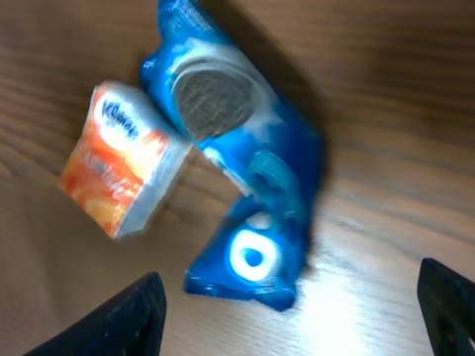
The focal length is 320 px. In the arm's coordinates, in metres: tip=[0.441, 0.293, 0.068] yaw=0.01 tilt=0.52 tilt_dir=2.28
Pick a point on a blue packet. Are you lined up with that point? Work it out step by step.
Blue packet: pixel (243, 125)
Going straight down, the gripper lands at: (332, 238)
Offset right in the picture ≈ -0.030 m
Offset up in the picture ≈ 0.054 m
Picture right, in the arm's axes = (cos(yaw), sin(yaw)) = (cos(0.01), sin(0.01)) = (1.000, 0.010)
Picture up, in the arm's axes = (-sin(yaw), cos(yaw)) = (-0.010, 1.000)
Move = offset right × picture right + offset up × picture up = -0.030 × (1.000, 0.010) + 0.054 × (-0.010, 1.000) = (-0.031, 0.054) m
Goal = tip + move = (0.441, 0.293) + (-0.031, 0.054) = (0.410, 0.347) m
Distance to move = √((-0.031)² + 0.054²) = 0.062 m
Lined up (within 0.02 m)? 0.062 ≥ 0.02, so no
